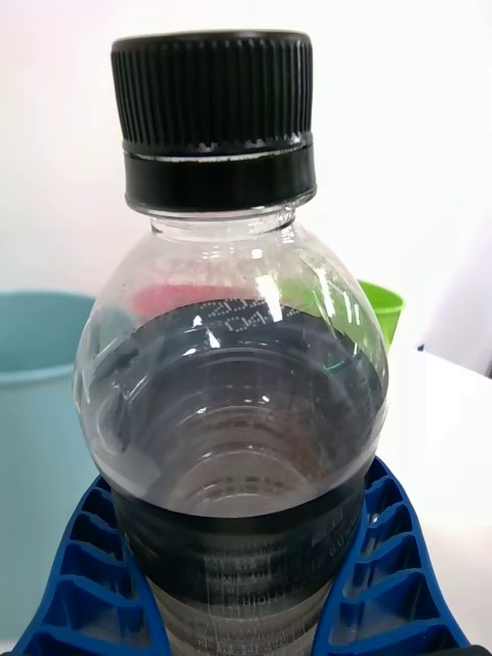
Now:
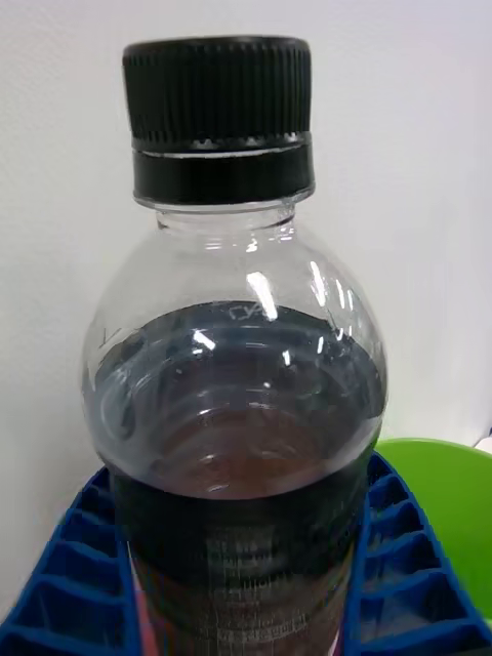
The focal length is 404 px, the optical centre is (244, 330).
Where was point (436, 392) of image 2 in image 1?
[365, 280]
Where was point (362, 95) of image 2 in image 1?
[318, 49]
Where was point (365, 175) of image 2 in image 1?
[316, 99]
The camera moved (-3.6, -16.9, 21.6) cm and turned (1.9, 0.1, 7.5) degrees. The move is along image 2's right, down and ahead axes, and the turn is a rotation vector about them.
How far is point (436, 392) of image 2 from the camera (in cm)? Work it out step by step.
In image 1: (365, 280)
Lens distortion: small
With the camera's turn undone = (365, 280) rotated by (-1.9, -0.1, -7.5) degrees = (357, 278)
Disparity in y = 278 - 392 = -114 px
Pixels from centre = 278 - 330 = -52 px
Depth = (focal length * move down - pixels from centre * move ahead) / disparity = (404 * (-16.9) - (-52) * 21.6) / (-114) = (-6827.6 - (-1123.2)) / (-114) = -5704.4 / (-114) = 50.0 cm
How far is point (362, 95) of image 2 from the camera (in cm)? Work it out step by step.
In image 1: (318, 49)
Lens distortion: small
With the camera's turn undone = (318, 49) rotated by (-1.9, -0.1, -7.5) degrees = (280, 62)
Disparity in x = 280 - 362 = -82 px
Pixels from centre = 280 - 244 = 36 px
Depth = (focal length * move right - pixels from centre * move ahead) / disparity = (404 * (-3.6) - 36 * 21.6) / (-82) = (-1454.4 - 777.6) / (-82) = -2232 / (-82) = 27.2 cm
